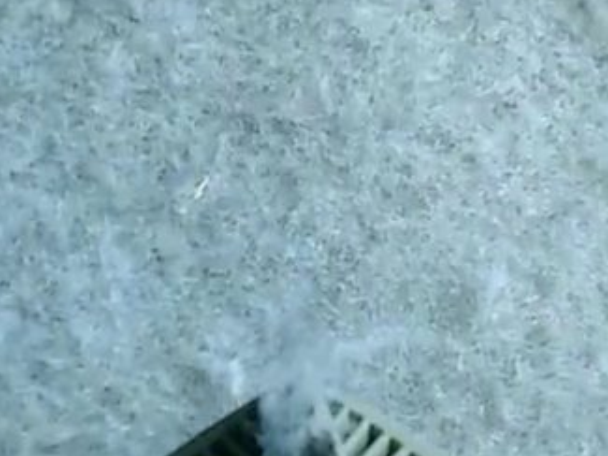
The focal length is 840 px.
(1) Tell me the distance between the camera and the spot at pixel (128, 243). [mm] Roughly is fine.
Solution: 140 mm
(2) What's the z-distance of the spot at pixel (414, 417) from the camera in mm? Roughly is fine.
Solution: 147 mm
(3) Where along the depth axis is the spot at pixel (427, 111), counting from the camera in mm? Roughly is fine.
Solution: 152 mm
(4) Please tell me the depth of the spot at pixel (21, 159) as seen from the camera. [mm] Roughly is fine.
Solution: 138 mm
